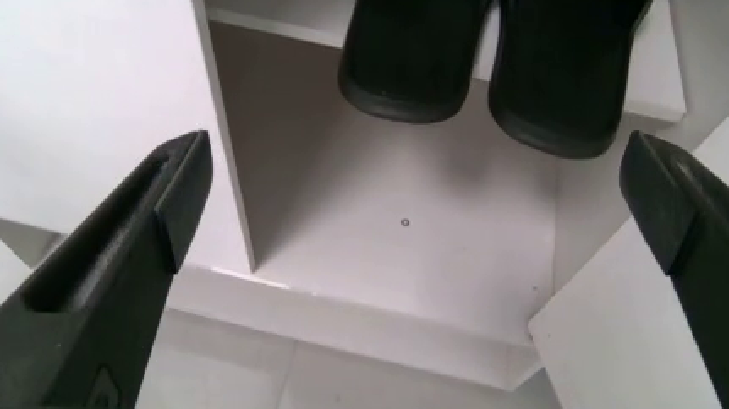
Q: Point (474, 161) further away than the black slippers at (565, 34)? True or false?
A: true
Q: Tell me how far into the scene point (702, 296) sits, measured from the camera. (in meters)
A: approx. 0.099 m
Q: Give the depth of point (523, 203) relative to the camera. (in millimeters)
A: approx. 505 mm
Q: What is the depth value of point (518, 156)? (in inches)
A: approx. 20.7 in
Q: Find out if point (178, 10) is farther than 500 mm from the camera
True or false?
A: false
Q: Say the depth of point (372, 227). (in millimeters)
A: approx. 501 mm
